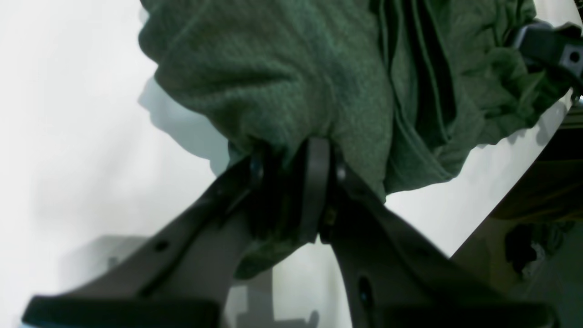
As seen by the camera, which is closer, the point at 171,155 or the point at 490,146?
the point at 171,155

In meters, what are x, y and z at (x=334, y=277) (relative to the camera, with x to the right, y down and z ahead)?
(0.025, 0.074, 0.165)

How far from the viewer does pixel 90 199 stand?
0.348ft

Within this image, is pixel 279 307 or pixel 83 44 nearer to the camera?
pixel 83 44

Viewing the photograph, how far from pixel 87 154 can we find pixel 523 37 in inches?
12.94

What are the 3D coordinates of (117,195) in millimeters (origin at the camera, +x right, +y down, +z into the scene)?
(-80, 13, 110)

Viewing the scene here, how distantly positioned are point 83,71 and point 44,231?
0.224 ft

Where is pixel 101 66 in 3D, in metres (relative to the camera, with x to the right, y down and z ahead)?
(-0.085, -0.044, 0.107)

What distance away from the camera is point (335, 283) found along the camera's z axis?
0.545 ft

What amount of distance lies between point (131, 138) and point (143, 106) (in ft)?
0.052

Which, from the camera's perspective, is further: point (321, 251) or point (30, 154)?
point (321, 251)

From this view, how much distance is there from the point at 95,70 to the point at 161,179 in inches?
2.13

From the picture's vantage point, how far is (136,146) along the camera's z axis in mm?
113

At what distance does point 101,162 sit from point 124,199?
0.019 meters

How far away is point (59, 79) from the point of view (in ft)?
0.331

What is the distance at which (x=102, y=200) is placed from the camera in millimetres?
108

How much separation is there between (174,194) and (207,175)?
18 millimetres

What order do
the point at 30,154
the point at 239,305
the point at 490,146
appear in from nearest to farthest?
the point at 30,154 < the point at 239,305 < the point at 490,146

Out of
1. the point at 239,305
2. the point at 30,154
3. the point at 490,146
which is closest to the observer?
the point at 30,154

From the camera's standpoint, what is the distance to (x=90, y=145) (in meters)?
0.106

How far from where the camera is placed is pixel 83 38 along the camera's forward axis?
0.342ft

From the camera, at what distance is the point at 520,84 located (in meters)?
0.208

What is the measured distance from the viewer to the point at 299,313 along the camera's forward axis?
155 millimetres
